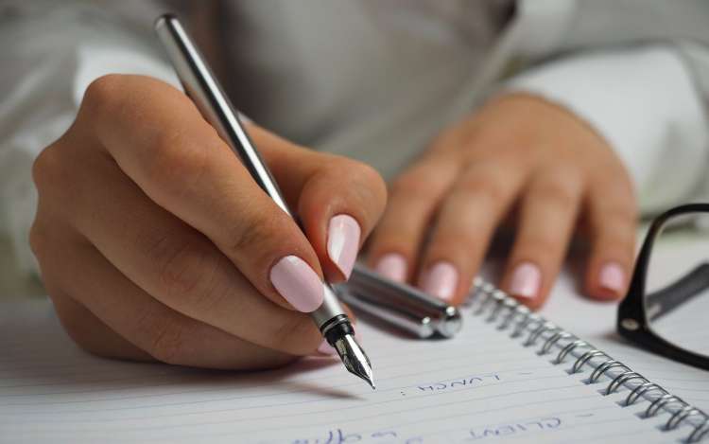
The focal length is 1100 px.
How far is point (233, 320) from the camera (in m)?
0.288
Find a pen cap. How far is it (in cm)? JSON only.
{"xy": [404, 300], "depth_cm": 33.5}
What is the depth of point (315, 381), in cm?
29.3
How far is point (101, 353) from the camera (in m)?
0.319
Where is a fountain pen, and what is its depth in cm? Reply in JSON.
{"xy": [257, 170], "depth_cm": 29.9}
